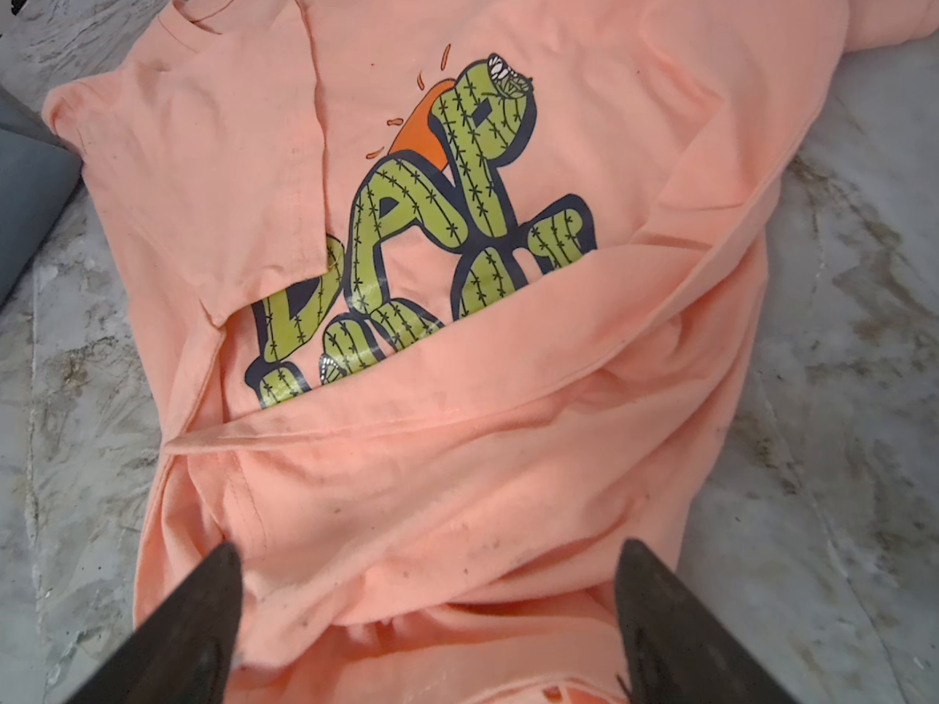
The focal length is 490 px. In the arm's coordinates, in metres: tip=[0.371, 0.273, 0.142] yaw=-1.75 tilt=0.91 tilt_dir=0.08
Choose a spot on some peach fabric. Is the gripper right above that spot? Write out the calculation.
Peach fabric: pixel (427, 502)
Spot straight below the gripper: (506, 540)
Error right in the picture ~ -0.027 m
Error up in the picture ~ 0.012 m
Picture right, in the arm's axes = (cos(yaw), sin(yaw)) = (cos(-1.75), sin(-1.75)) = (-0.178, -0.984)
Picture up, in the arm's axes = (-sin(yaw), cos(yaw)) = (0.984, -0.178)
Move = error right * picture right + error up * picture up = -0.027 * (-0.178, -0.984) + 0.012 * (0.984, -0.178) = (0.017, 0.024) m
New position = tip + move = (0.371, 0.273) + (0.017, 0.024) = (0.388, 0.297) m
Length of the move = sqrt(0.017**2 + 0.024**2) = 0.029 m
Lined up (within 0.02 m)? 0.029 >= 0.02, so no
